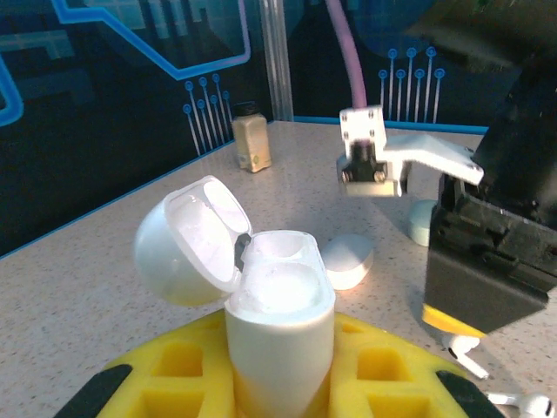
### What depth does the camera see pixel x=224, y=344 at? Measure in centimeters. Number only.
6.9

### Pixel x=301, y=102 is how far from the camera? Measure in centimeters. Number only.
84.3

### Tell me the distance between the camera and the glossy white pebble-shaped charging case at x=281, y=292. Measure in centimeters. Number only.
6.6

### Camera-to-pixel x=359, y=124 range? Measure in centimeters. Number only.
17.7

### Estimate depth: pixel x=53, y=170. Measure in centimeters. Number only.
48.0

### For my depth test, please say which of pixel x=289, y=130 and pixel x=506, y=113 is the farther object.
pixel x=289, y=130

